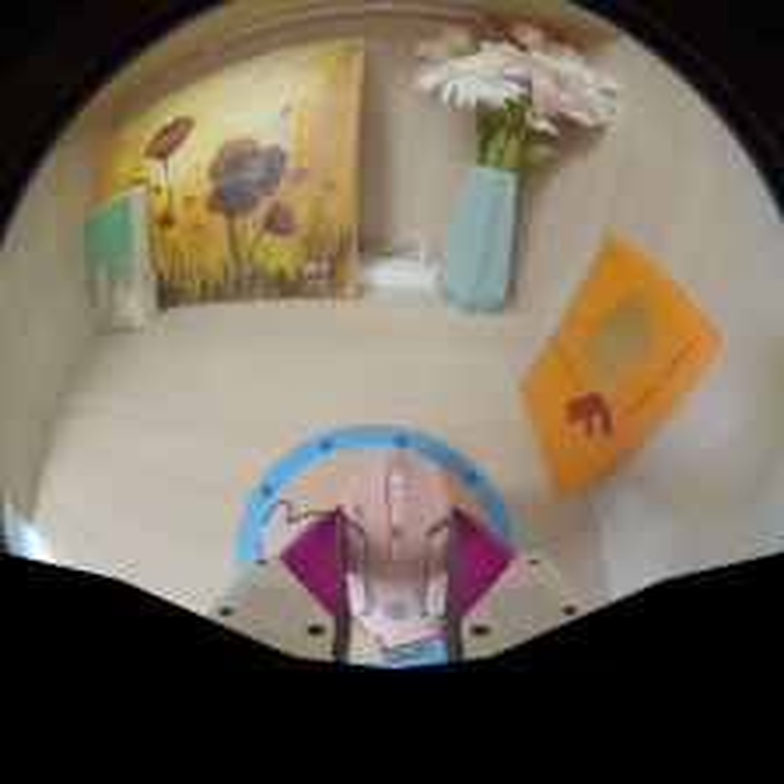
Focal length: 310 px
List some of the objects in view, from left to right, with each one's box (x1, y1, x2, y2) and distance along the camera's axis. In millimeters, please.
1. round blue mouse pad: [234, 427, 514, 668]; 235 mm
2. white power strip: [357, 256, 438, 287]; 416 mm
3. teal vase: [438, 164, 518, 315]; 323 mm
4. orange book: [522, 234, 721, 497]; 163 mm

